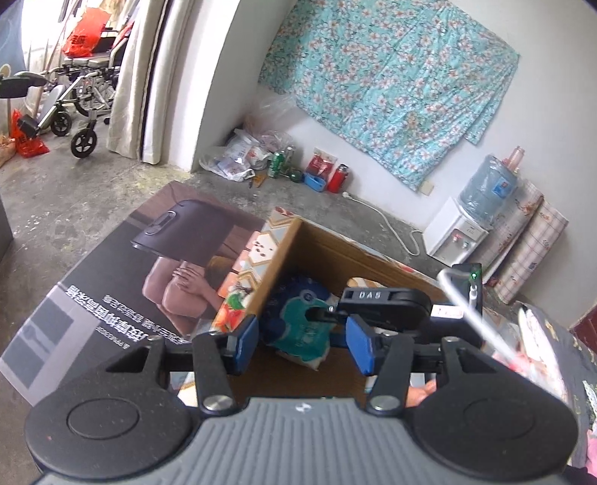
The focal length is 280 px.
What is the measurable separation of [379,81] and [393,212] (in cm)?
88.6

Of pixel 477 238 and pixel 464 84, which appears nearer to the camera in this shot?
pixel 464 84

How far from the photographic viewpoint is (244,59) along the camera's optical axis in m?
1.240

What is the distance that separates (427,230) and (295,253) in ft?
5.513

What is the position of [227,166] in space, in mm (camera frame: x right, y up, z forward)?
(-386, 420, 1489)

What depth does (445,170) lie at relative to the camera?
5.272ft

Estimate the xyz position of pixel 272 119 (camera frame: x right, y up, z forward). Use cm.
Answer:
(-16.0, 75.0, 162.4)

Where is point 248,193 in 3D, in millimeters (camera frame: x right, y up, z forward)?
(-260, 253, 1444)

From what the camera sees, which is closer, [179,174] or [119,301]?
[119,301]

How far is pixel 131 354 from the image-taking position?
78mm

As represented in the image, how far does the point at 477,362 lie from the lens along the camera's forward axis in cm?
7.4

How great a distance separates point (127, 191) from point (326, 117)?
118.4 centimetres

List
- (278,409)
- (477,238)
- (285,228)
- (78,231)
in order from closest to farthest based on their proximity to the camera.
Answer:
(278,409)
(285,228)
(78,231)
(477,238)

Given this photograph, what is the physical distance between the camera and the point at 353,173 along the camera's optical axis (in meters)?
1.796

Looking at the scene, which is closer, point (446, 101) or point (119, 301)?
point (119, 301)

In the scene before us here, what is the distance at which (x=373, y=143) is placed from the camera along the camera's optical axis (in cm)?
164.1

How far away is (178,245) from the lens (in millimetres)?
467

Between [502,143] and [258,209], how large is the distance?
61.45 inches

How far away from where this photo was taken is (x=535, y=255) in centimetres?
146.1

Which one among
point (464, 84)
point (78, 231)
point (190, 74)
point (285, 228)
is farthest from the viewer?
point (464, 84)

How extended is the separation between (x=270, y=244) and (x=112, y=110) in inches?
55.45

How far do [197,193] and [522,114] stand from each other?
1883 mm

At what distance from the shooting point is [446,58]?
1.218 metres
